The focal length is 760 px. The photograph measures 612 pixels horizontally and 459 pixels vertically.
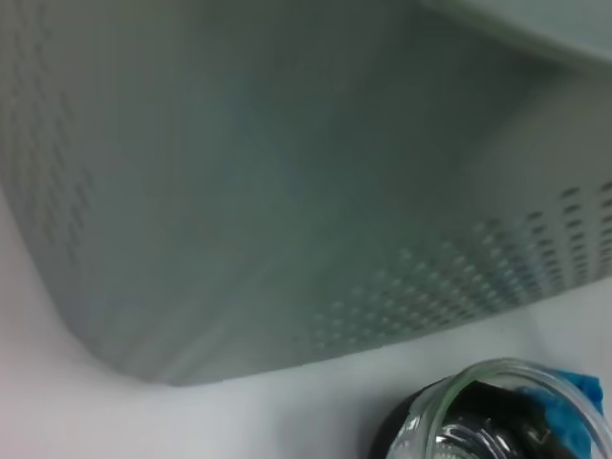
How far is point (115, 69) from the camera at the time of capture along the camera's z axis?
11.9cm

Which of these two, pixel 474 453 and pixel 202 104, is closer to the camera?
pixel 202 104

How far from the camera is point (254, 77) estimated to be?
93mm

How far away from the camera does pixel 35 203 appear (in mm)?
193

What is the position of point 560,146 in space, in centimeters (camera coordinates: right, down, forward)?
(3.4, -1.1, 10.4)

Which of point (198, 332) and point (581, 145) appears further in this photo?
point (198, 332)

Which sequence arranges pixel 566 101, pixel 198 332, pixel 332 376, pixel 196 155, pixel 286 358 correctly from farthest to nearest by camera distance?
pixel 332 376, pixel 286 358, pixel 198 332, pixel 196 155, pixel 566 101

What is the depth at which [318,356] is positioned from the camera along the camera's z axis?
240 millimetres

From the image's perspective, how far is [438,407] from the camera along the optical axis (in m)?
0.22

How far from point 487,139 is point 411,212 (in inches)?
1.11

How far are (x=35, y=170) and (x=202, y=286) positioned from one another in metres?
0.06

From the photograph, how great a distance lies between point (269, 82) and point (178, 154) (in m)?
0.03

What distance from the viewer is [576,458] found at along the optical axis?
0.822ft

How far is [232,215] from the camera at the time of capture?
0.12 metres

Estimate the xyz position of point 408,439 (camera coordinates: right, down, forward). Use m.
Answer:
(0.029, 0.060, 0.218)

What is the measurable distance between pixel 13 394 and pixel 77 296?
0.04 meters

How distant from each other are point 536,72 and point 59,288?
0.543 feet

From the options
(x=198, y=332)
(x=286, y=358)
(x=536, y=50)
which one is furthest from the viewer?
(x=286, y=358)

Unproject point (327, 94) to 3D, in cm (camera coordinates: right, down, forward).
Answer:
(0.2, -1.6, 8.8)

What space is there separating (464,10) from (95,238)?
0.12 metres

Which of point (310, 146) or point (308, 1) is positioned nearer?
point (308, 1)

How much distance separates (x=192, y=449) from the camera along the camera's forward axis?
0.23 meters

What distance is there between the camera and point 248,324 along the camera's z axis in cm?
17.1
